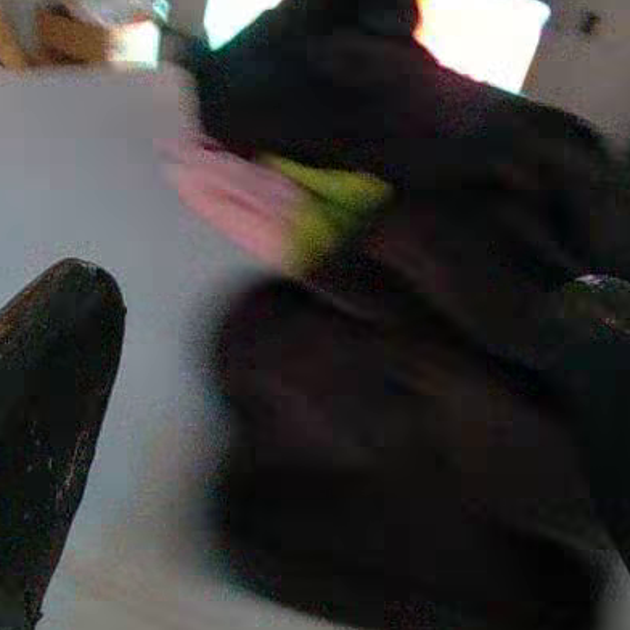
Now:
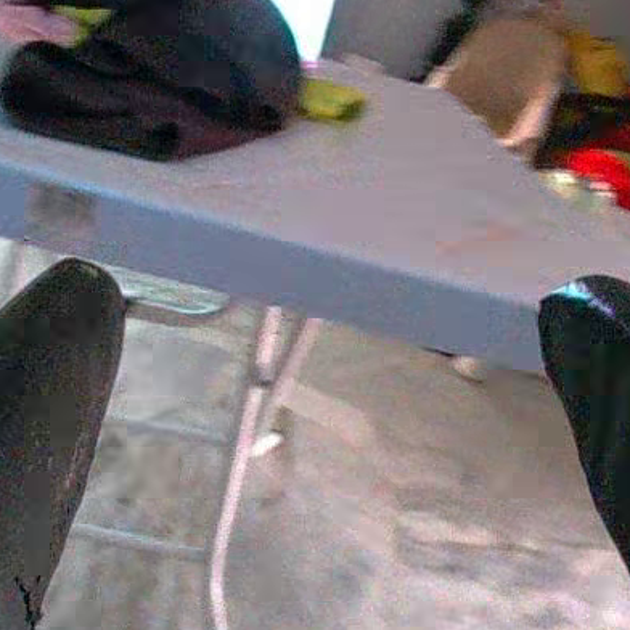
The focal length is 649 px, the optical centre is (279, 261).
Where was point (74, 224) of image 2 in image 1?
out of view
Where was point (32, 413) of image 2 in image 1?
on the gripper
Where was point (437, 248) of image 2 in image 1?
out of view
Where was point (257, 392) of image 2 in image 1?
out of view
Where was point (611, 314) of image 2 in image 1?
on the gripper
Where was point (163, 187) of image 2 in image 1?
out of view
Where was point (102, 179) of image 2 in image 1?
out of view
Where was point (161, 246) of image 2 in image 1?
out of view
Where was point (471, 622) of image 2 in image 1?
out of view
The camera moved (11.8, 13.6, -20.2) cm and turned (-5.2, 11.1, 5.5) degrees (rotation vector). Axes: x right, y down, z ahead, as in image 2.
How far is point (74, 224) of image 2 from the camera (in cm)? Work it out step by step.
Same point in image 1: out of view, so can't triangulate
Depth: about 30.9 cm
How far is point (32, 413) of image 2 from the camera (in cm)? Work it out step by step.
Same point in image 1: it moves with the camera, so can't triangulate
Depth: about 6.8 cm
